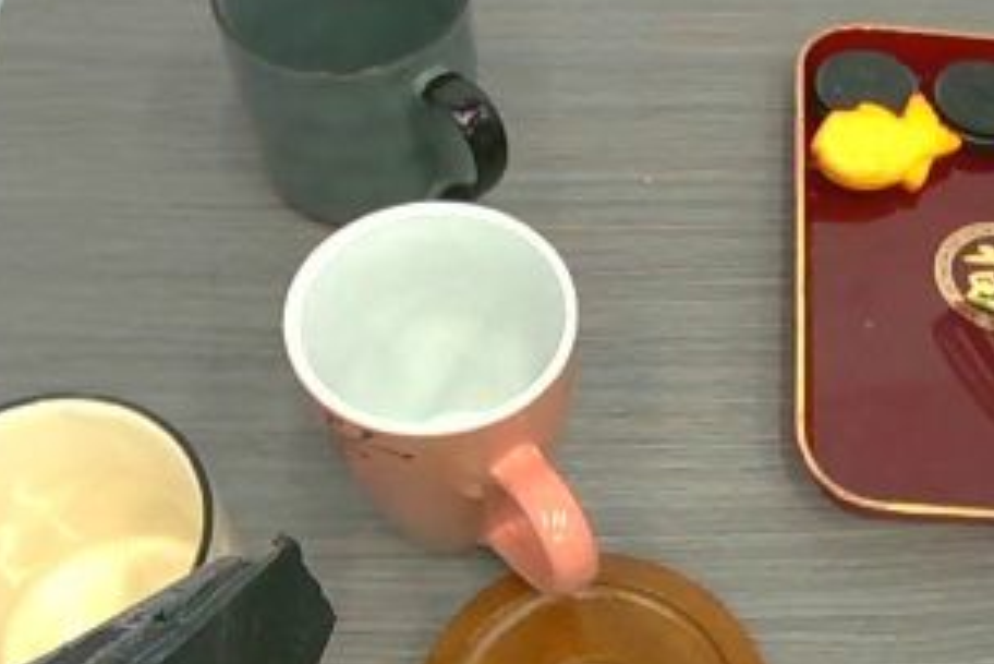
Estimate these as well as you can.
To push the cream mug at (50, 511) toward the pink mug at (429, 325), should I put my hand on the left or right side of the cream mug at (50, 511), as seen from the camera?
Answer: left
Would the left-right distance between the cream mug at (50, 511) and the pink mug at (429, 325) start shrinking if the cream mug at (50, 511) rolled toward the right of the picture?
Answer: yes
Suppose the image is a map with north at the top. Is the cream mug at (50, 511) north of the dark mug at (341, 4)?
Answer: no
